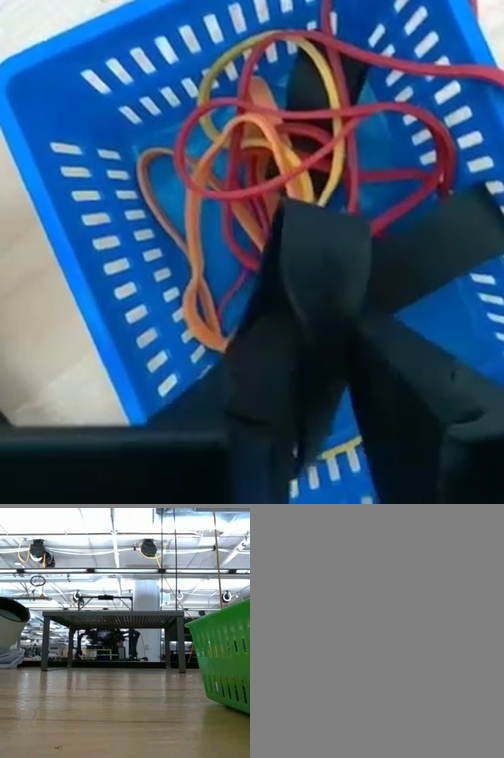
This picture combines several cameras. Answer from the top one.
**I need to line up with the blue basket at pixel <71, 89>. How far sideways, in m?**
left: 0.064 meters

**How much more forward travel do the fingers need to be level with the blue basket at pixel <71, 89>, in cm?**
4.0 centimeters

